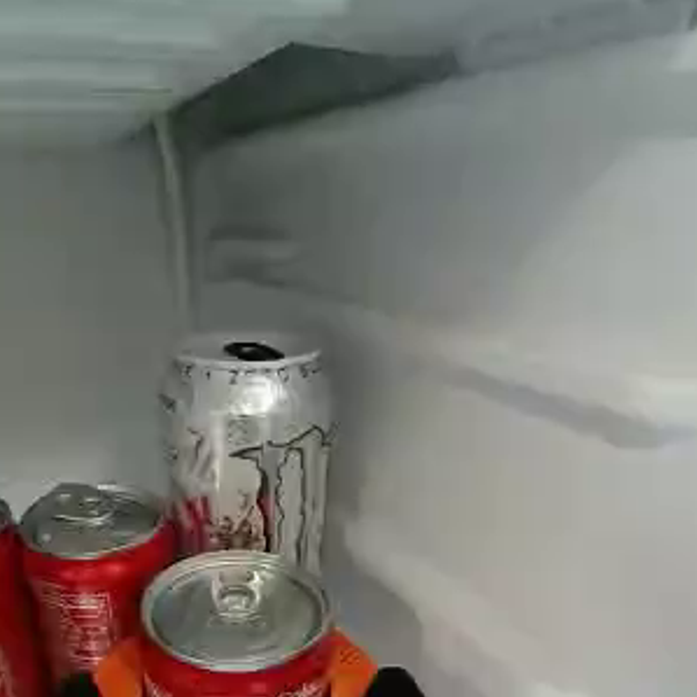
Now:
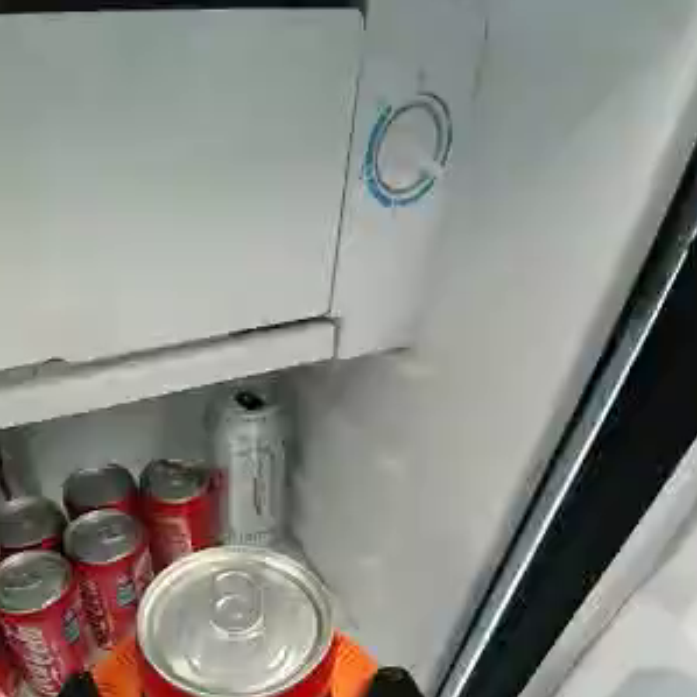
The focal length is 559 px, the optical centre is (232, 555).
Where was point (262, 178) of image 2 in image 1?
out of view
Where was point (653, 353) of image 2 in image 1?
out of view
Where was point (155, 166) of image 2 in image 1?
out of view
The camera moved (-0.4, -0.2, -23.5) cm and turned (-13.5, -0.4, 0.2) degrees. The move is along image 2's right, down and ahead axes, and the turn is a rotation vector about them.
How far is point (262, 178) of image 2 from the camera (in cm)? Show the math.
Match in image 1: out of view, so can't triangulate
Depth by eye ≈ 21.3 cm
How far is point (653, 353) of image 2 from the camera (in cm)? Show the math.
Match in image 1: out of view, so can't triangulate
Depth by eye ≈ 19.7 cm
